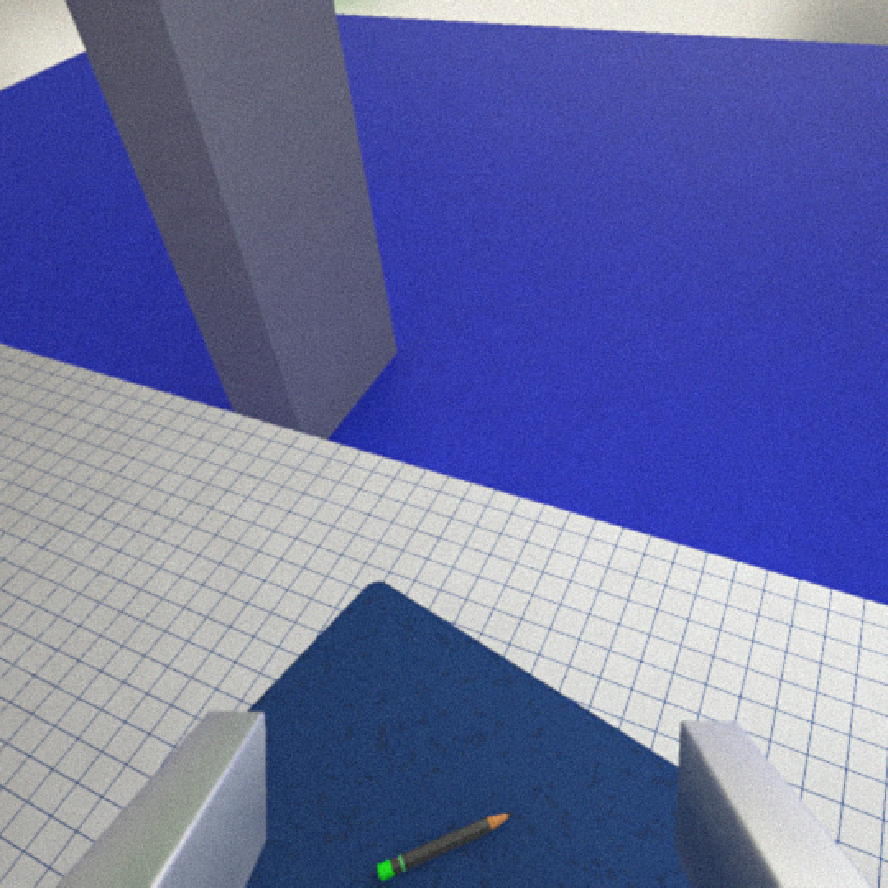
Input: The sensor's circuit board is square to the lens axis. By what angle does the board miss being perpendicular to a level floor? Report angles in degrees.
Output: 45 deg
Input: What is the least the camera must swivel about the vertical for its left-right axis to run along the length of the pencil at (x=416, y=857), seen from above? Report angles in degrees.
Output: 20 deg
